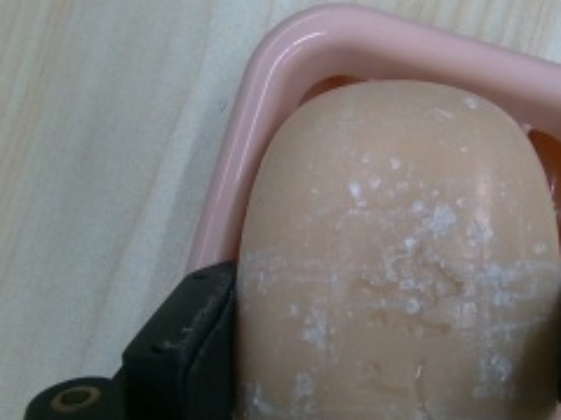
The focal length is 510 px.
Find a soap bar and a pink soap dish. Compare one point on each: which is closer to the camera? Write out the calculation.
Soap bar: at (400, 271), depth ≈ 7.4 cm
Pink soap dish: at (341, 45), depth ≈ 10.3 cm
Compare the depths: 7.4 < 10.3
Closer: soap bar
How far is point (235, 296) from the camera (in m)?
0.09
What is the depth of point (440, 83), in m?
0.10
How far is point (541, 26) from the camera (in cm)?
13.4
